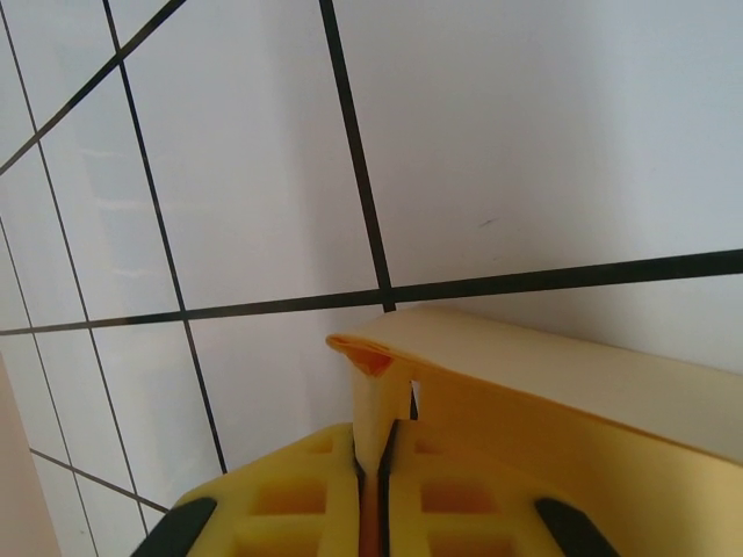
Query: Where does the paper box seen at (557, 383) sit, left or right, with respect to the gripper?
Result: right
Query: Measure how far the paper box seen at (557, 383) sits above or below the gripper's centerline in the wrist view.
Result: up by 0.024 m
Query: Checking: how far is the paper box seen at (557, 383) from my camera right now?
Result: ~0.075 m
